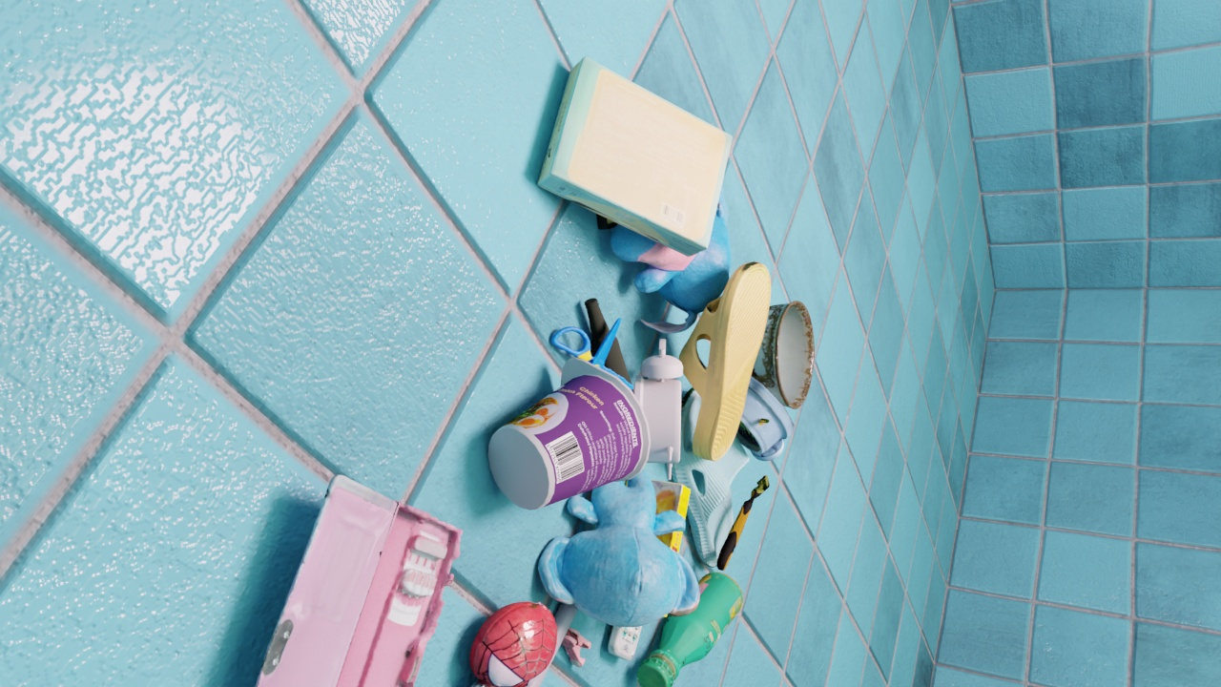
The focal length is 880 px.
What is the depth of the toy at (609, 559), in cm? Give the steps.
Opposite edges: (537, 572), (684, 530)
Physical size across the view ≈ 16.7 cm
Apparent size = sqrt((684 - 537)^2 + (572 - 530)^2) = 153 px
Depth = focal length * physical size / apparent size = 880 * 16.7 / 153 = 96.1 cm
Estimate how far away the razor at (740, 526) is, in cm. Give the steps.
Opposite edges: (766, 475), (717, 568)
Physical size across the view ≈ 14.5 cm
Apparent size = sqrt((766 - 717)^2 + (568 - 475)^2) = 105 px
Depth = focal length * physical size / apparent size = 880 * 14.5 / 105 = 121.5 cm
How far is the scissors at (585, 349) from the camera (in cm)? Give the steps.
Opposite edges: (551, 334), (631, 389)
Physical size across the view ≈ 10.5 cm
Apparent size = sqrt((631 - 551)^2 + (389 - 334)^2) = 97 px
Depth = focal length * physical size / apparent size = 880 * 10.5 / 97 = 95.3 cm
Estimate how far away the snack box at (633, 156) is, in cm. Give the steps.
Opposite edges: (555, 120), (719, 198)
Physical size across the view ≈ 19.2 cm
Apparent size = sqrt((719 - 555)^2 + (198 - 120)^2) = 182 px
Depth = focal length * physical size / apparent size = 880 * 19.2 / 182 = 92.8 cm
